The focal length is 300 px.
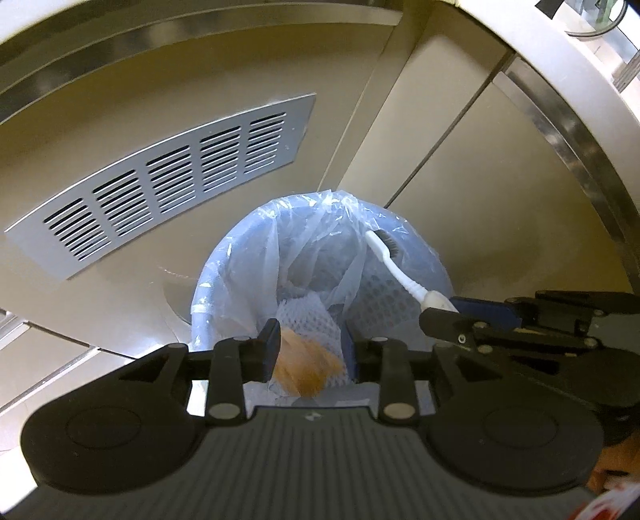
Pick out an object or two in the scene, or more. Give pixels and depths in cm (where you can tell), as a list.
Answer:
- grey slotted vent grille (168, 188): 18.5 cm
- bin (208, 280): 22.6 cm
- white foam net sleeve (304, 316)
- orange scrap (308, 368)

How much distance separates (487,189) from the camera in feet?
0.754

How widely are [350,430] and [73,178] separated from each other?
0.554 ft

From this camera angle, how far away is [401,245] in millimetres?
296

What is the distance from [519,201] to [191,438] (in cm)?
27.0

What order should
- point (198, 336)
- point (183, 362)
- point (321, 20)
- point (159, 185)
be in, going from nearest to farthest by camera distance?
point (183, 362) → point (321, 20) → point (159, 185) → point (198, 336)

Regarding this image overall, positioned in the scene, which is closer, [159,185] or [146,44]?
[146,44]

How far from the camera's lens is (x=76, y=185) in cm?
12.3

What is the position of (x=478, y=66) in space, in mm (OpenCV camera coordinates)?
(133, -150, 175)

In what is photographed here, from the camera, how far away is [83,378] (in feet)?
1.082

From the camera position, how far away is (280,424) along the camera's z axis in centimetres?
5.6

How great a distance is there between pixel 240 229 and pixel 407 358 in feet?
0.637

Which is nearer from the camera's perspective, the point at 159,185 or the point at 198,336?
the point at 159,185

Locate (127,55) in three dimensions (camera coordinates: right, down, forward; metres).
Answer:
(-0.078, -0.084, 0.086)

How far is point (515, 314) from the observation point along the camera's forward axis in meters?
0.148

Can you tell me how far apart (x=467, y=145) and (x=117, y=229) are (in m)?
0.289

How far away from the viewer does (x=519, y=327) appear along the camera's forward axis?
146mm

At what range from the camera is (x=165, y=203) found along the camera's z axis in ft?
0.642
